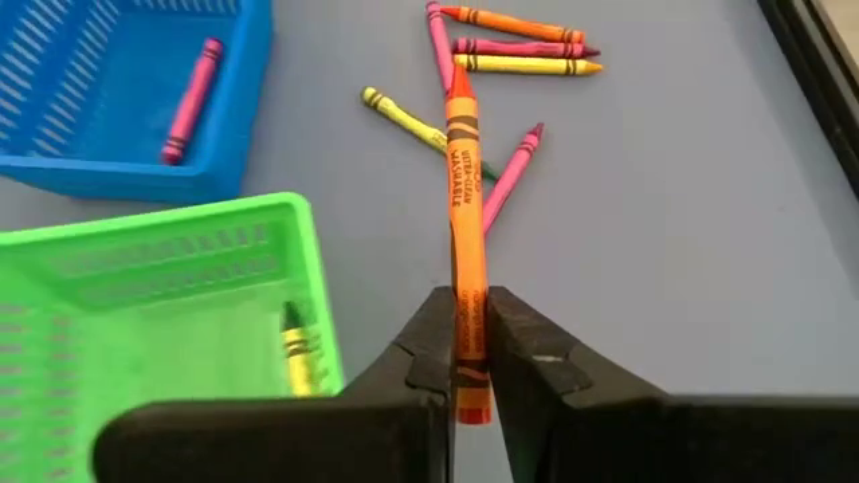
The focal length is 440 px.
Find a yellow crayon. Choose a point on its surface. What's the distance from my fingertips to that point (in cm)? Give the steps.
Where the fingertips would meet: pixel (470, 315), depth ≈ 10.9 cm
Yellow crayon: pixel (475, 62), depth ≈ 25.8 cm
Ahead = object depth − fingertip depth = 25.8 − 10.9 = 14.9 cm
Right of the fingertips ≈ 1.8 cm
Down from the fingertips ≈ -12.4 cm
Distance = √(ahead² + right² + down²) = √(14.9² + 1.8² + (-12.4)²) = 19.5 cm
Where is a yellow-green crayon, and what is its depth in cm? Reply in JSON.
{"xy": [377, 101], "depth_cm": 24.4}
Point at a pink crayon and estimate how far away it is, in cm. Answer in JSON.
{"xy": [192, 102], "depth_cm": 23.4}
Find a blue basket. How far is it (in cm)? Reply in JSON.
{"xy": [99, 55], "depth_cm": 24.3}
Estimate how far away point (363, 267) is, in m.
0.21
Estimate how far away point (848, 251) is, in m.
0.23
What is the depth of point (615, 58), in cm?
27.4
